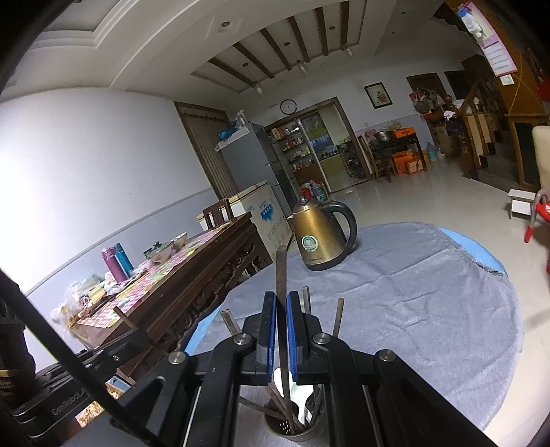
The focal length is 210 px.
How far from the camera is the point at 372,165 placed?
4.017m

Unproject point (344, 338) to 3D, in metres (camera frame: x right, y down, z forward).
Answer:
(0.132, 0.192, 0.378)

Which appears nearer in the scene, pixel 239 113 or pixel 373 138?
pixel 239 113

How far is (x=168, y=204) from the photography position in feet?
6.271

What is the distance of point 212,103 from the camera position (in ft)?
10.509

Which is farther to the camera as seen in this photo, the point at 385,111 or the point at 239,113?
the point at 385,111

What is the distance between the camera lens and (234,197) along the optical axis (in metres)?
1.898

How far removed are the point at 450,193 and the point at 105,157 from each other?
3.721 metres

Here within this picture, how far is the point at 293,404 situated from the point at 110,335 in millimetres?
461

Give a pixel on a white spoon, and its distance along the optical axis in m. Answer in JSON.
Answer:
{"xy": [296, 392], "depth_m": 0.214}

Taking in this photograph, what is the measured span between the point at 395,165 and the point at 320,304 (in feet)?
13.749

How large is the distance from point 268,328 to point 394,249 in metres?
0.595

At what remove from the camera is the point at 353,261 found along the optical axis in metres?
0.620

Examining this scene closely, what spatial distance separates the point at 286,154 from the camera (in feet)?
15.175

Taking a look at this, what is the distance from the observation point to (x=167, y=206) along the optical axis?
1.886 metres

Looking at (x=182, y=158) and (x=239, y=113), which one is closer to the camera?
(x=182, y=158)

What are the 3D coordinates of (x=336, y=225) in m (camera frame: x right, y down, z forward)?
(0.183, -0.055, 0.651)

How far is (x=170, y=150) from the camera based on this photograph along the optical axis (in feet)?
6.859
